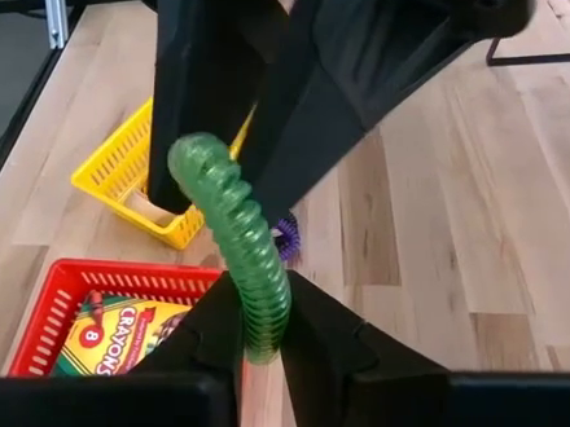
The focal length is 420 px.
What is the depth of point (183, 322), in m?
0.08
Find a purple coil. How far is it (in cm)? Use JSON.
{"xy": [286, 241], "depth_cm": 34.8}
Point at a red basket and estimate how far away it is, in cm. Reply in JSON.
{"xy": [171, 284], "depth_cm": 30.8}
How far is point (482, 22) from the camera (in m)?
0.09
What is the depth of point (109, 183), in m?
0.39
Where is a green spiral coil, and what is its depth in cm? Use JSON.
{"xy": [204, 167], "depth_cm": 8.0}
